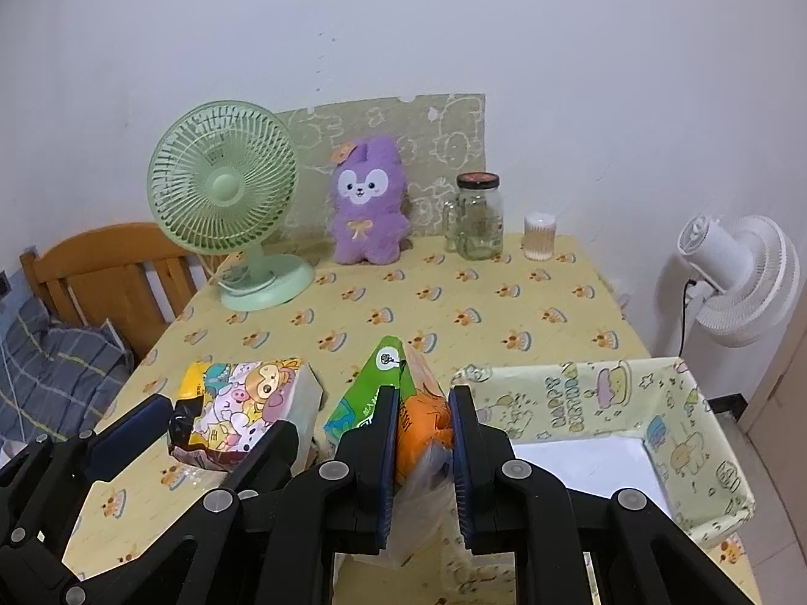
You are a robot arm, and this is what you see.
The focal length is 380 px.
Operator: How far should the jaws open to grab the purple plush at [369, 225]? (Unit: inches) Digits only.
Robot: 4.7
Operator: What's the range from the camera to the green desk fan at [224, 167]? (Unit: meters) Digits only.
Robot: 0.401
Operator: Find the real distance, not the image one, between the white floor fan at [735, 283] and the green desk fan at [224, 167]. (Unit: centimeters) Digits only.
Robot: 88.1
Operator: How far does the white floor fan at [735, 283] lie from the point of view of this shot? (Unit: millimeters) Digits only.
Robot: 546
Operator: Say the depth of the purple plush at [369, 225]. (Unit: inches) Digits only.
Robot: 24.4
